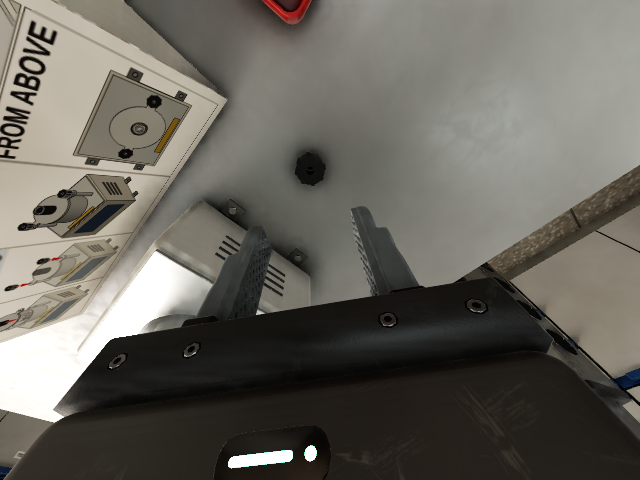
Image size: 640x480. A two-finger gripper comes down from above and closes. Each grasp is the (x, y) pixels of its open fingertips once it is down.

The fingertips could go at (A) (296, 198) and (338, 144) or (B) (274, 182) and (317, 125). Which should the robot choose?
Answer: A

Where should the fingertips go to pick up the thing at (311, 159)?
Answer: [[287, 166], [334, 166]]

